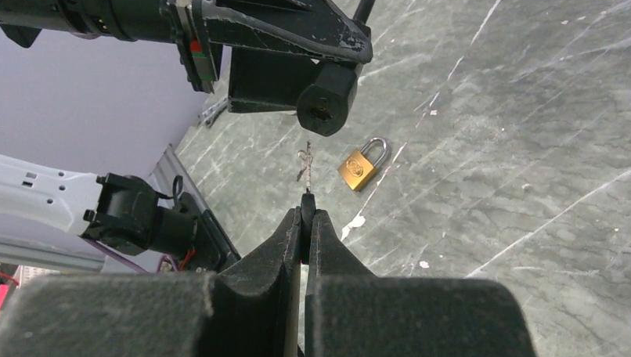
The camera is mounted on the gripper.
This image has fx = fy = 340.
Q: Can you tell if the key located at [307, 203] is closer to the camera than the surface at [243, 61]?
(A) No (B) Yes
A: (B)
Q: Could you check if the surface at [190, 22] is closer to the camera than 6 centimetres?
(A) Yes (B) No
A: (B)
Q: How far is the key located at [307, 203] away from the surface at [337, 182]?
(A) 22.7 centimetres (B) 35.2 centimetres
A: (A)
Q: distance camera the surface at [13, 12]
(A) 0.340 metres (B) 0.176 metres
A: (B)
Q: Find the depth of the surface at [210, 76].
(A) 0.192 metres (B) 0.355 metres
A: (A)
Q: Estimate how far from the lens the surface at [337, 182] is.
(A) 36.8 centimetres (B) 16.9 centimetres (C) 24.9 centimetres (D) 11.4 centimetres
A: (A)
